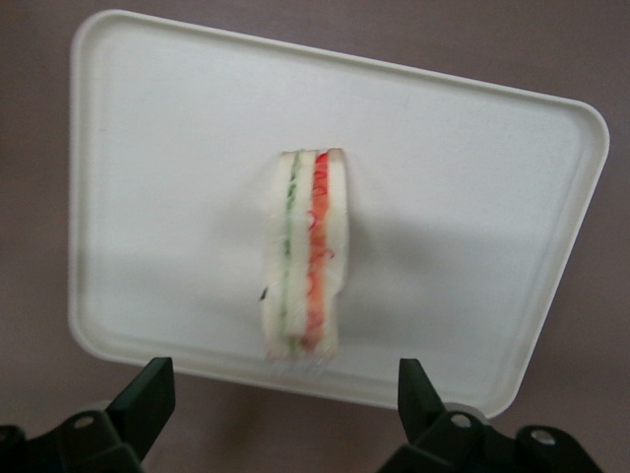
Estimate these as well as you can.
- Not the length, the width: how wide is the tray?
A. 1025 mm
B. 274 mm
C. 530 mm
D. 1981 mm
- B
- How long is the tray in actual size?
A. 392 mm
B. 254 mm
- A
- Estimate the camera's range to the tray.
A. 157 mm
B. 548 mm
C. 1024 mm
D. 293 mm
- D
